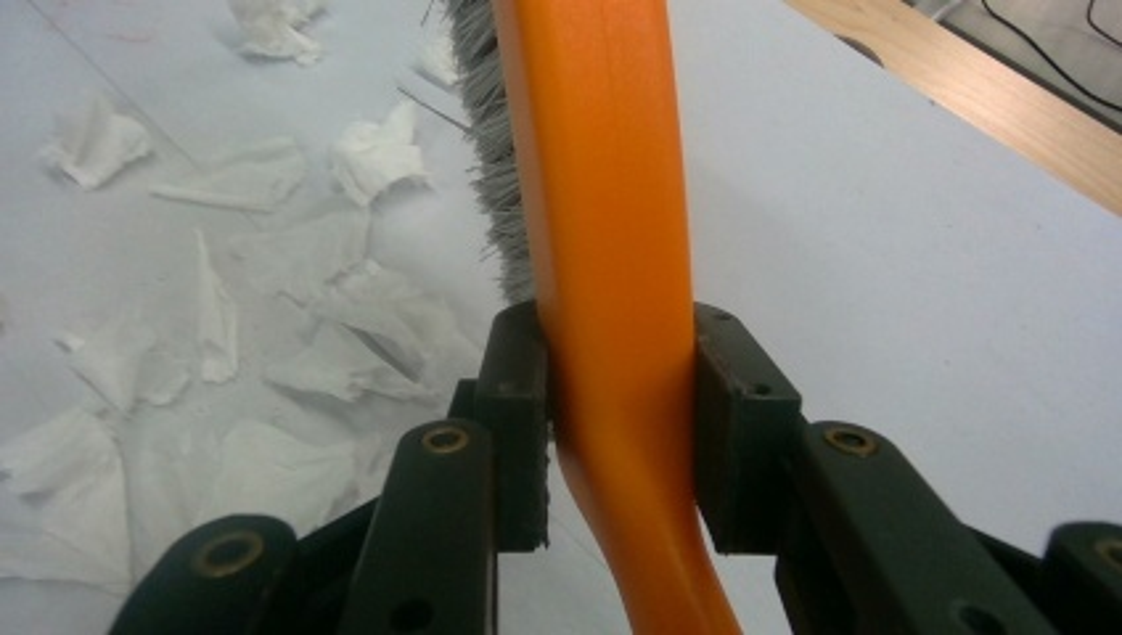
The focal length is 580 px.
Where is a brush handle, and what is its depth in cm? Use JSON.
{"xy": [586, 46], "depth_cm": 7.6}
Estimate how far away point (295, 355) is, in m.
0.21
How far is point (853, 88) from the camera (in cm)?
30.4
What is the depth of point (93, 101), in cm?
24.5
